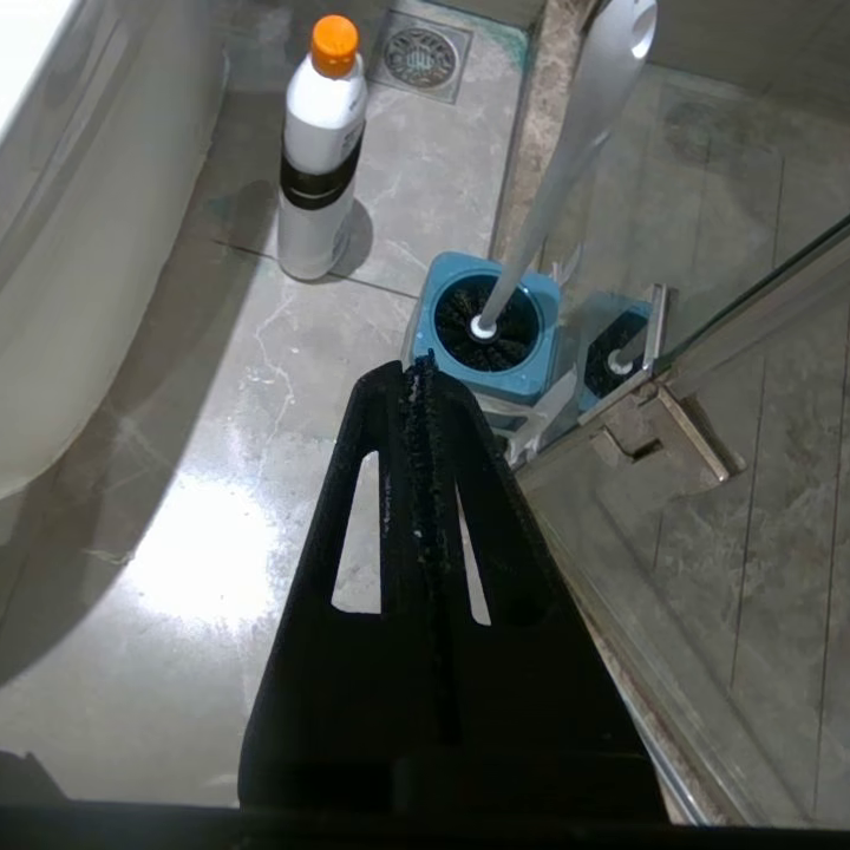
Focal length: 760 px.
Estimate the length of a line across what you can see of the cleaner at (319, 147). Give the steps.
Actual size ≈ 5.9 cm
Endpoints: (283, 144), (361, 151)
Size in pixels = √((361 − 283)² + (151 − 144)²) = 78 px
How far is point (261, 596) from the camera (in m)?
0.64
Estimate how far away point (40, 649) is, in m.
0.62
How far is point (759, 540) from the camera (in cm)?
65.6
